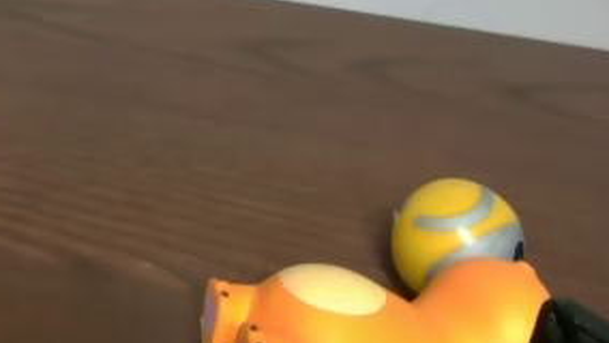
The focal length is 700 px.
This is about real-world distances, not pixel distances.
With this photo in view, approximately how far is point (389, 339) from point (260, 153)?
7.87 inches

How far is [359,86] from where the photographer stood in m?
0.508

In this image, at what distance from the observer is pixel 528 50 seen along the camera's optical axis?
1.998 feet

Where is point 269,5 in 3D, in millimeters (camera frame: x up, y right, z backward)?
(143, -31, -593)

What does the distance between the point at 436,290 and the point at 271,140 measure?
179 millimetres

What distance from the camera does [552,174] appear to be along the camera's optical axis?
1.528ft

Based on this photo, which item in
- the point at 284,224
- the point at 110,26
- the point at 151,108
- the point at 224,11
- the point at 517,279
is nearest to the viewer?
the point at 517,279

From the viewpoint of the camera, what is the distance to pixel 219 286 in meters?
0.262

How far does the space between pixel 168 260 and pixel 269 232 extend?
0.188ft

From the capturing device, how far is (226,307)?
256 mm

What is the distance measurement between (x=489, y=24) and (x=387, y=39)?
9.8cm

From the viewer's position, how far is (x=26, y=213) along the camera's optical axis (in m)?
0.344

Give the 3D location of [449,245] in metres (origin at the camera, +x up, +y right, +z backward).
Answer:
(-0.030, 0.060, -0.318)

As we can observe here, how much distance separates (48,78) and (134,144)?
0.302 feet

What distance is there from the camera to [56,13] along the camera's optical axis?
0.517 metres

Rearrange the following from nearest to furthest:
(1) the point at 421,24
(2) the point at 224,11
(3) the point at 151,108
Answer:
(3) the point at 151,108, (2) the point at 224,11, (1) the point at 421,24

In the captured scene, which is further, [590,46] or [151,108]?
[590,46]

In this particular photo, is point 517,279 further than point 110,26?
No

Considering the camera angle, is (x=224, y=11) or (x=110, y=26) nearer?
(x=110, y=26)

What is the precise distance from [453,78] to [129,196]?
0.282 meters

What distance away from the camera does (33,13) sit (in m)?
0.510

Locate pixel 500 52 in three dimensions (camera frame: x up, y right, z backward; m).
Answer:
(0.099, 0.157, -0.596)

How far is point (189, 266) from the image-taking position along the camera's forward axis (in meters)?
0.340
